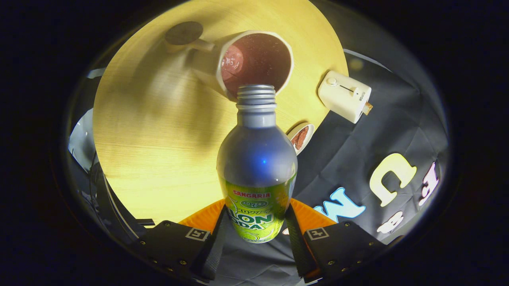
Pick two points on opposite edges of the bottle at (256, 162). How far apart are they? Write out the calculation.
Real size ≈ 5.9 cm
Edges: (217, 173), (295, 152)
Size in pixels = √((295 - 217)² + (173 - 152)²) = 81 px
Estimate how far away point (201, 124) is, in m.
0.22
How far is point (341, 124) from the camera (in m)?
0.62
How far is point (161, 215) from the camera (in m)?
0.28
